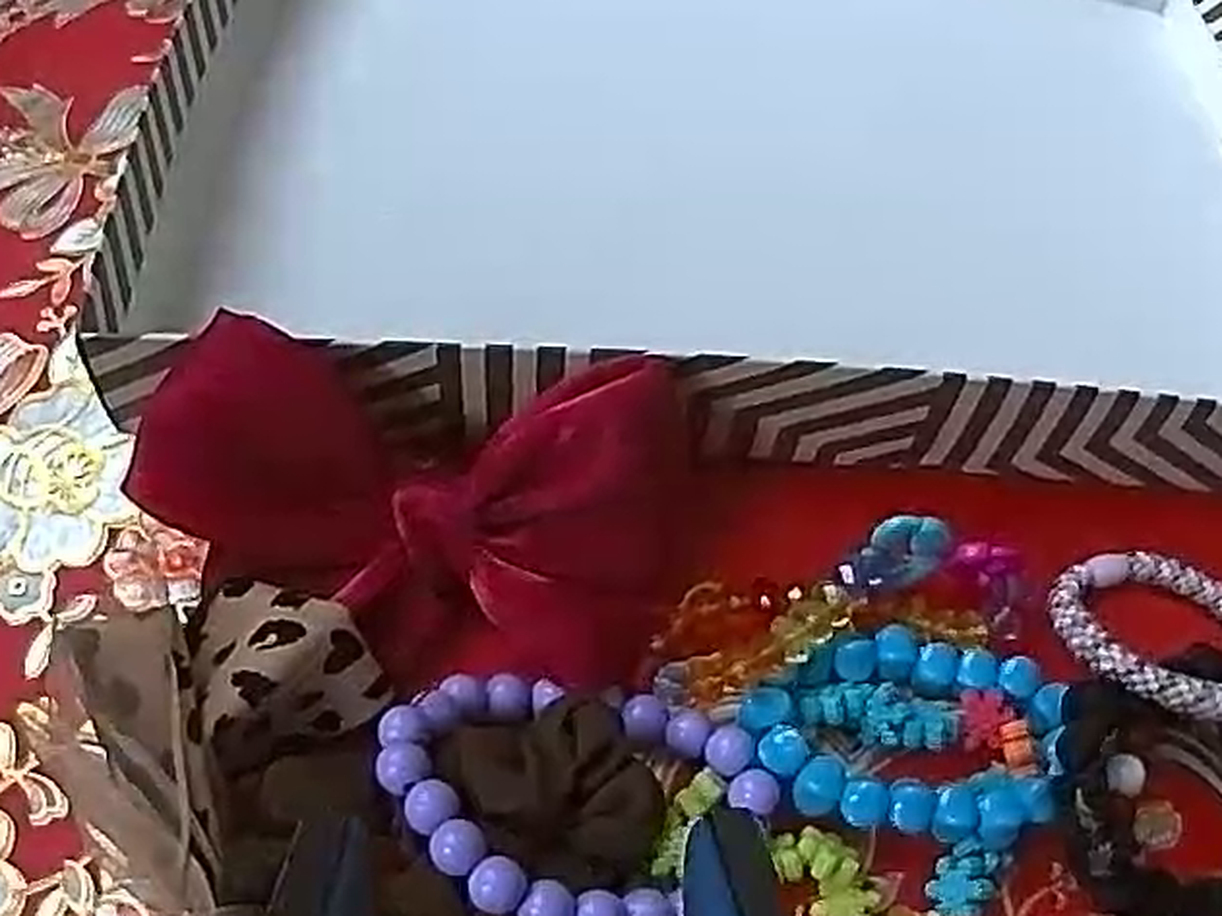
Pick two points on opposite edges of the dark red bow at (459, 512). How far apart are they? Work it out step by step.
Real size ~ 10.9 cm
Opposite edges: (130, 477), (671, 536)
Apparent size = sqrt((671 - 130)**2 + (536 - 477)**2) = 544 px
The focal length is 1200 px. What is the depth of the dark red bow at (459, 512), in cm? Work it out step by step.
Distance from the camera = focal length * real size / apparent size = 1200 * 10.9 / 544 = 24.0 cm
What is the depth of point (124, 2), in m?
0.363
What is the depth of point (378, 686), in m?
0.226
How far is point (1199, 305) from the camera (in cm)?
29.0
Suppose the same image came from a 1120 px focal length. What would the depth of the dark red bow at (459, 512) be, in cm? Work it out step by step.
Distance from the camera = focal length * real size / apparent size = 1120 * 10.9 / 544 = 22.4 cm
